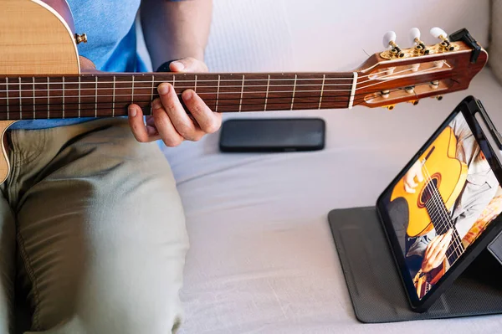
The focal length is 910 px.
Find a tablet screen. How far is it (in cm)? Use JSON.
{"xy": [443, 204], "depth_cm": 114.5}
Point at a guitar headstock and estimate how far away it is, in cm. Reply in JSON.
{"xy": [419, 69], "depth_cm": 110.5}
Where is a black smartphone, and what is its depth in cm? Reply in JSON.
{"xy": [272, 135], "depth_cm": 140.5}
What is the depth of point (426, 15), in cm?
145.3
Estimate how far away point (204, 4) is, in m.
1.338
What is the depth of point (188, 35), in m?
1.310
